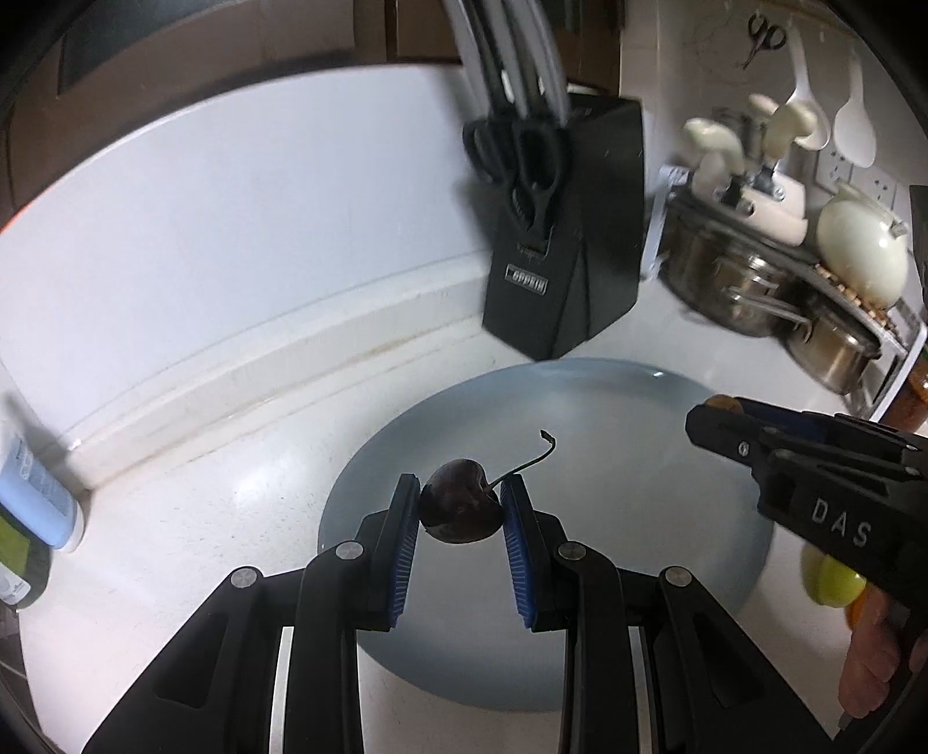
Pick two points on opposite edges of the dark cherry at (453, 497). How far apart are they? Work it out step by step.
Physical size ≈ 2.6 cm
Edge pixels: (439, 468), (475, 541)
Size in pixels = √((475 - 439)² + (541 - 468)²) = 81 px
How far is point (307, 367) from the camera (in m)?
0.282
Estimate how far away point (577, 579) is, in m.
0.064
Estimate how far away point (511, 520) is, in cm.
9.1
